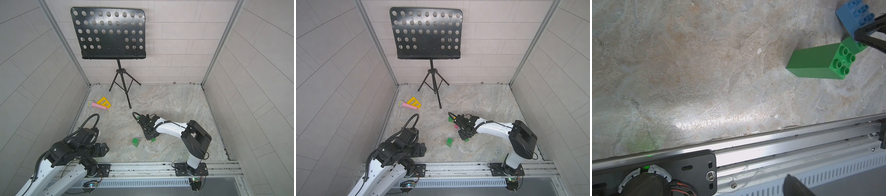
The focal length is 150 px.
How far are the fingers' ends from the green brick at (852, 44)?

about 31.8 centimetres

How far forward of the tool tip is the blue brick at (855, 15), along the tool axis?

about 21.3 centimetres

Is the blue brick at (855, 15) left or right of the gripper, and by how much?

22.1 centimetres to the right

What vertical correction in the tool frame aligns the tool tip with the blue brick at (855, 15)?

9.4 centimetres up

